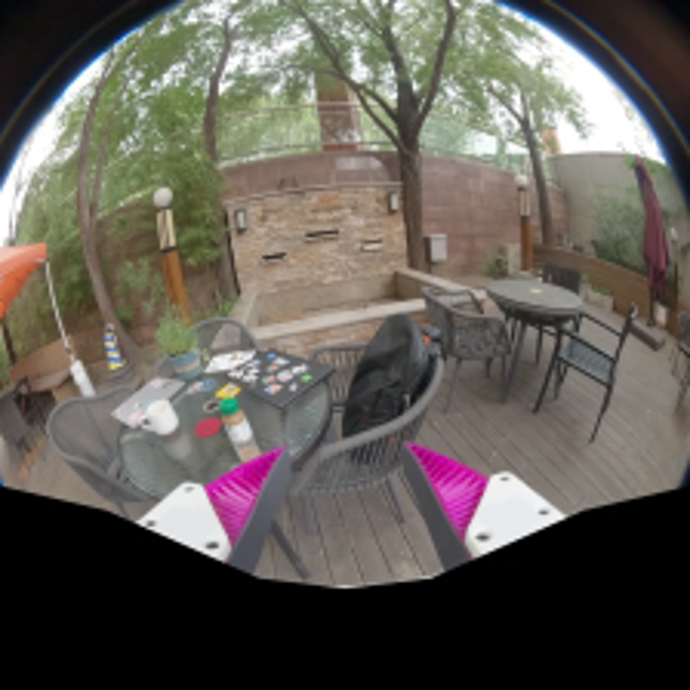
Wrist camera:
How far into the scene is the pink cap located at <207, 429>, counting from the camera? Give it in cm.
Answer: ~68.0 cm
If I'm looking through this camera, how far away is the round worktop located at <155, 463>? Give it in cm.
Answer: ~53.9 cm
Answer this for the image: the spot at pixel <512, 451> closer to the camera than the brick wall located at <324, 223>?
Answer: yes
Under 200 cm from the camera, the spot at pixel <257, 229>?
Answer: no
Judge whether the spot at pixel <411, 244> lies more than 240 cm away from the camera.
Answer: yes
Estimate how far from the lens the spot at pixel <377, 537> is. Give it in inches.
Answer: ~37.9 in
